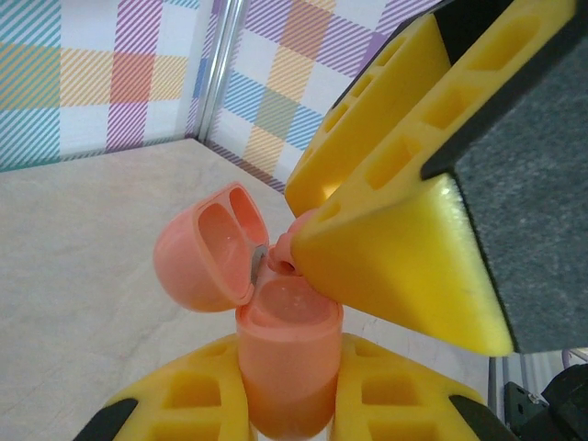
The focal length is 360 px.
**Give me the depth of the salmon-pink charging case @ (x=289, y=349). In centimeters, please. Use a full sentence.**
The range from the camera to the salmon-pink charging case @ (x=289, y=349) is 6.0 cm.

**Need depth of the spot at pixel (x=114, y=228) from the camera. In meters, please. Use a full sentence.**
Relative to the camera, the spot at pixel (x=114, y=228) sits at a depth of 0.487 m.

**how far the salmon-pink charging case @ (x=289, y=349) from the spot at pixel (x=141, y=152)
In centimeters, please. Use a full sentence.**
The Euclidean distance from the salmon-pink charging case @ (x=289, y=349) to the spot at pixel (x=141, y=152) measures 69.8 cm.

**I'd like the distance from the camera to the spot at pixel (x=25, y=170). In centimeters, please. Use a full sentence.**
In this image, the depth of the spot at pixel (x=25, y=170) is roughly 52.2 cm.

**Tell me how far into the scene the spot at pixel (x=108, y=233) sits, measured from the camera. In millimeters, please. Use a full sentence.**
From the lens, the spot at pixel (x=108, y=233) is about 475 mm away.

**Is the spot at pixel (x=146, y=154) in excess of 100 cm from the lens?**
No.

